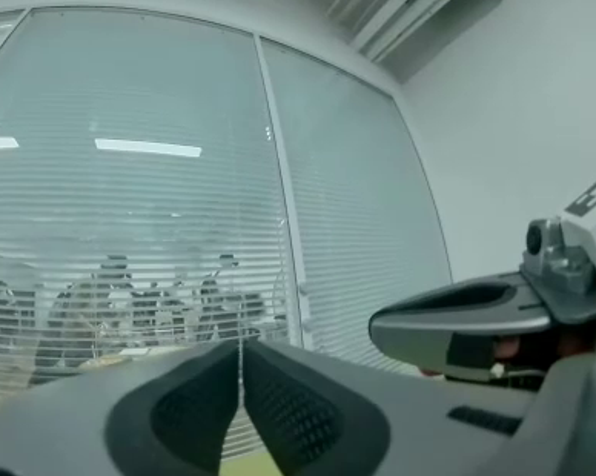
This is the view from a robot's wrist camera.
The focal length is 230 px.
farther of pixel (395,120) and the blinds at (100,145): pixel (395,120)
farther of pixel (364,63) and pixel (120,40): pixel (364,63)
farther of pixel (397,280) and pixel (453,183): pixel (453,183)
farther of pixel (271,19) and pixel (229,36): pixel (271,19)
